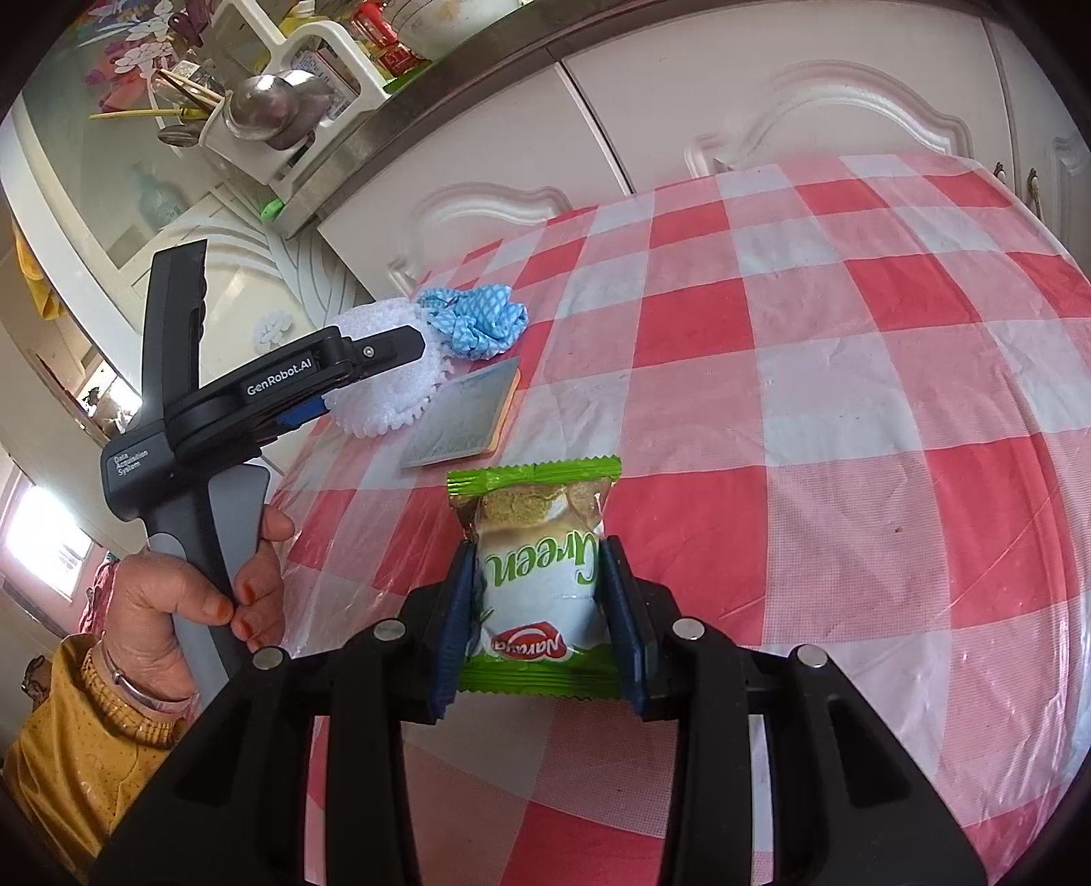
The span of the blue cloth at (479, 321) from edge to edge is two inches.
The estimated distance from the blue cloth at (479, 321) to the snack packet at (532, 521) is six inches.
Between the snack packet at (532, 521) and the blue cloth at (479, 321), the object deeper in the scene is the blue cloth.
